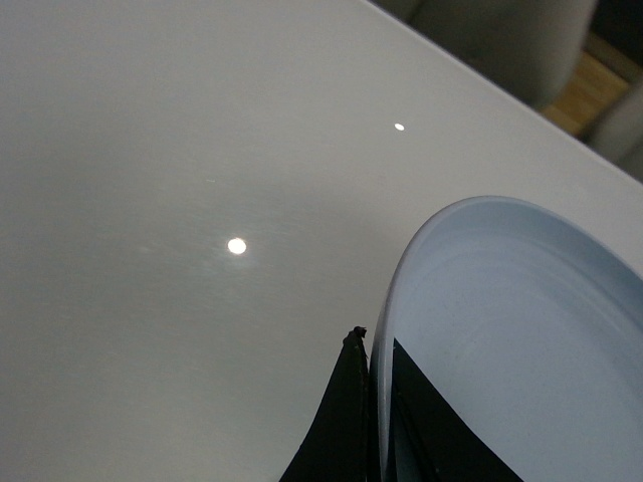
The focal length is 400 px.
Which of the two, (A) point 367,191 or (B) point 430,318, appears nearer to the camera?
(B) point 430,318

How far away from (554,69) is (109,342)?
624mm

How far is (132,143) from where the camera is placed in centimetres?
29.1

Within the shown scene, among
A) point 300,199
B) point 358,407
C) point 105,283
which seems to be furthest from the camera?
point 300,199

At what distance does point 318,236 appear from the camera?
307 millimetres

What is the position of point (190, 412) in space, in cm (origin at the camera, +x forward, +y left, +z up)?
(22.0, 7.2, -9.1)

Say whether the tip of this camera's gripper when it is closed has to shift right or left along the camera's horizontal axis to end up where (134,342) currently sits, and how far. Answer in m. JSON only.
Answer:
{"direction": "left", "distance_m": 0.116}

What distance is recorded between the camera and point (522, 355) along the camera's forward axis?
147 mm

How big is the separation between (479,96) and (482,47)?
162 mm

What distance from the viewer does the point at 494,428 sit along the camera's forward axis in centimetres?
12.6

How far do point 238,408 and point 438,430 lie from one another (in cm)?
18.7

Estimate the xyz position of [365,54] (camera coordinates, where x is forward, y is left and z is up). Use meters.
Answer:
(0.442, -0.049, 0.213)

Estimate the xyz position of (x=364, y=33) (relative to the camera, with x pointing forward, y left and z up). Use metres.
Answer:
(0.459, -0.050, 0.245)

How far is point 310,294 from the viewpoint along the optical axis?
280 mm

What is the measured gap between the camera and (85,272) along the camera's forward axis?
0.24 meters

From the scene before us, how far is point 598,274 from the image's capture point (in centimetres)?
17.3

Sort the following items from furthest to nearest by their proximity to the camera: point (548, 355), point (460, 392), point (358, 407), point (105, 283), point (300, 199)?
point (300, 199) > point (105, 283) > point (548, 355) > point (460, 392) > point (358, 407)

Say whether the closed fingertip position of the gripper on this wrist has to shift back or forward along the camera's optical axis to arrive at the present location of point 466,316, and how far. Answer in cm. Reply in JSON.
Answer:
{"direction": "forward", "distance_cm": 4.0}

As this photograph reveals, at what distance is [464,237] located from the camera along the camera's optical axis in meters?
0.15

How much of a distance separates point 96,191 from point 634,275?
303mm

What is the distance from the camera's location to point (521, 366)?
144 mm

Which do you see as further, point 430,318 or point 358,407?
point 430,318

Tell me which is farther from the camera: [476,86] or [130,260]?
[476,86]

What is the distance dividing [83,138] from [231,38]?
17.6cm

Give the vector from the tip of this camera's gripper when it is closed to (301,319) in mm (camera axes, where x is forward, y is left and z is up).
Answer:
(167, 22, -28)

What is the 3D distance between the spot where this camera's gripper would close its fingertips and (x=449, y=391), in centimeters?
4.5

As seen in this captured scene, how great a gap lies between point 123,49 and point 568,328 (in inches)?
14.51
